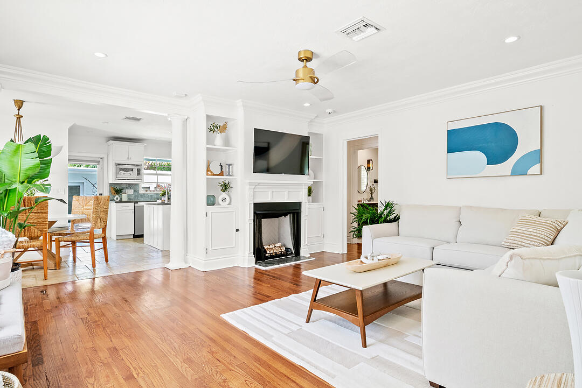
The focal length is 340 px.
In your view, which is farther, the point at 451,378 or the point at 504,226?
the point at 504,226

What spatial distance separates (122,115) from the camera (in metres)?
5.71

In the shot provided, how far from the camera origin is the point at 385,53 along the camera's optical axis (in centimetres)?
321

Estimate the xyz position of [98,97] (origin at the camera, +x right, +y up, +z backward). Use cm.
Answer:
(-235, 118, -416)

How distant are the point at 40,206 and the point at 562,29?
576 centimetres

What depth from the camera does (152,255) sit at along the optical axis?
18.3 feet

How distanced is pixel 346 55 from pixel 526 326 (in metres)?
2.26

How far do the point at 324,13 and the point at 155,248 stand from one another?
17.0ft

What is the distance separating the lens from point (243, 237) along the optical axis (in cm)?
498

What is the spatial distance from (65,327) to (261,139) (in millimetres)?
3248

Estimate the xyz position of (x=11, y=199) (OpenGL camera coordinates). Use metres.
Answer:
(-2.19, -0.04, -2.65)

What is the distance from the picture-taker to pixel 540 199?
3701mm

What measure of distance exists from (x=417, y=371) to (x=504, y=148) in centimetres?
306

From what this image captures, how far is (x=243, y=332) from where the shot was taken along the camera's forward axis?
2557mm

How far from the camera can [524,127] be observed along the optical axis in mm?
3793

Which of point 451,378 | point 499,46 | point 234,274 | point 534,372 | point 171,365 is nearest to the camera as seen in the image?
point 534,372

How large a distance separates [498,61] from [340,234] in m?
3.41

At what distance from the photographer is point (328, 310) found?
2543mm

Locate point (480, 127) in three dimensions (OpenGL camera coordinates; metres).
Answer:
(2.31, 0.81, -4.14)

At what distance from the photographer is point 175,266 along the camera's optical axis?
4691mm

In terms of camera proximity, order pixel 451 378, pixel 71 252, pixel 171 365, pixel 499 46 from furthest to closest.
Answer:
pixel 71 252 > pixel 499 46 > pixel 171 365 > pixel 451 378

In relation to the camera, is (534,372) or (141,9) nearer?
(534,372)

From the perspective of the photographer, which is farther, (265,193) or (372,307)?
(265,193)
